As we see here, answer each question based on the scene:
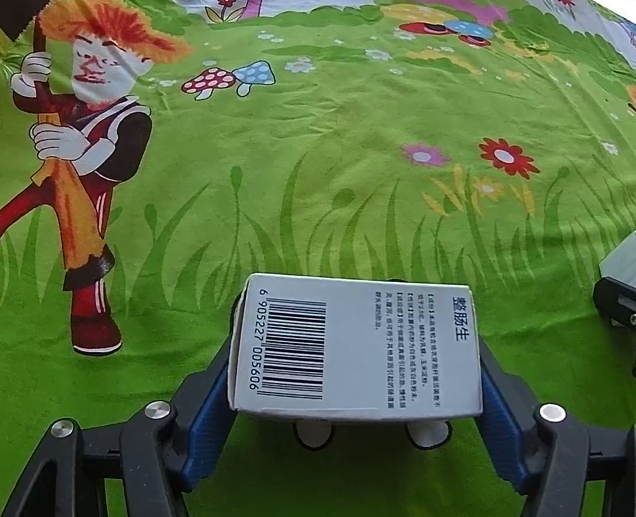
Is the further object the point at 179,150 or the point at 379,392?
the point at 179,150

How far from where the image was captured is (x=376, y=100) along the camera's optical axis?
0.687ft

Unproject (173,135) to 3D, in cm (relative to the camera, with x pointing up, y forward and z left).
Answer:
(6.9, 18.8, 8.5)

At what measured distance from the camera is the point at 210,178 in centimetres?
17.3

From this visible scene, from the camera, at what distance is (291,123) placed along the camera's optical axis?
19.5 centimetres

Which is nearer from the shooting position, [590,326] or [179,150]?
[590,326]

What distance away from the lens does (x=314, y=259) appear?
154 mm

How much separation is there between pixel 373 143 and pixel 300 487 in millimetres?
169

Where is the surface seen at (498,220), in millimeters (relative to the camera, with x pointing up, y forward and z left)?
(19, 168, -92)

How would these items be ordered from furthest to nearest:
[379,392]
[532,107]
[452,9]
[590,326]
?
[452,9] > [532,107] > [590,326] > [379,392]

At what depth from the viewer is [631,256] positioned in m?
0.132

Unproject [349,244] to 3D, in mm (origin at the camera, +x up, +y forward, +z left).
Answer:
(6, 158, -14)

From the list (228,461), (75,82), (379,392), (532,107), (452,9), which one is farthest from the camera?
(452,9)

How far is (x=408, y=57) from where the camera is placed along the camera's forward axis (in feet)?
0.801

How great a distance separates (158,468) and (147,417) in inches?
0.68

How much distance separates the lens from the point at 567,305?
14.6cm

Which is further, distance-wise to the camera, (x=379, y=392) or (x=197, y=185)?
(x=197, y=185)

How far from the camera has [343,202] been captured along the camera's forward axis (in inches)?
6.64

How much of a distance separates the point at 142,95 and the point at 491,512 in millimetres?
296

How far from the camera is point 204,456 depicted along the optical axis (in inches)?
3.00

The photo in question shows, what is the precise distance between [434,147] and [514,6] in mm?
336

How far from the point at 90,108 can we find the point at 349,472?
24.3cm

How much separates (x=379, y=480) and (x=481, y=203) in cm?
14.2
